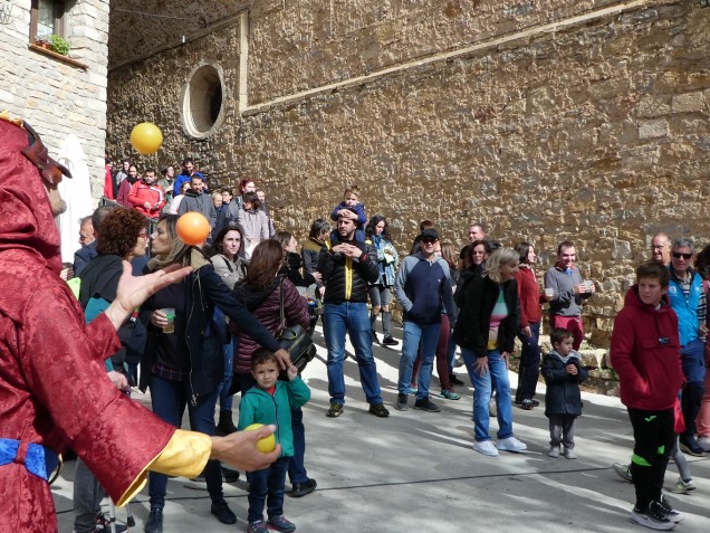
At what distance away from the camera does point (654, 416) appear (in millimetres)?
4620

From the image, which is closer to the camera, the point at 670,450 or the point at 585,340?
the point at 670,450

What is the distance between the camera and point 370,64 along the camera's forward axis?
12495mm

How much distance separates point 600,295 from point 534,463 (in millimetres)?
4184

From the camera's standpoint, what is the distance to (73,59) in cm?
1279

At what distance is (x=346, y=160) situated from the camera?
12.8m

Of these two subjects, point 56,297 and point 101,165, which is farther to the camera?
point 101,165

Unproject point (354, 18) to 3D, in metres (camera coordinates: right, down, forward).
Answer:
(-0.01, -3.97, 12.74)

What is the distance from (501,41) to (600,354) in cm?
432

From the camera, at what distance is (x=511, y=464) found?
5.85 metres

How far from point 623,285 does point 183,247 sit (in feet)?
20.5

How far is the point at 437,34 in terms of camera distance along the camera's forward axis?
1151 centimetres

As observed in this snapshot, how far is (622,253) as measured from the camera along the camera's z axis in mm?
9381

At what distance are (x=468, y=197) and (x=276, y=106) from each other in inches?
181

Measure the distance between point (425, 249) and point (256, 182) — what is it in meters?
7.16

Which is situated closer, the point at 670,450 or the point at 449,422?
the point at 670,450

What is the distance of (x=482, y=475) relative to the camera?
18.0 ft

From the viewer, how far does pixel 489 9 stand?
10872 millimetres

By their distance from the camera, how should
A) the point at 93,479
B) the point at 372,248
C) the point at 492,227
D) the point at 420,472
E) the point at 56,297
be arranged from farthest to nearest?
the point at 492,227, the point at 372,248, the point at 420,472, the point at 93,479, the point at 56,297

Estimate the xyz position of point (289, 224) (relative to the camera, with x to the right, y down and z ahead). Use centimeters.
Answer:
(-114, -74, 1396)

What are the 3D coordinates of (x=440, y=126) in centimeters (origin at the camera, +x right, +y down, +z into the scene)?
(123, -200, 1143)

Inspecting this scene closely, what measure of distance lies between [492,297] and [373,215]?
21.1 ft

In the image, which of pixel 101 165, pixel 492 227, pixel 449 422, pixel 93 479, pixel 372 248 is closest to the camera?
pixel 93 479
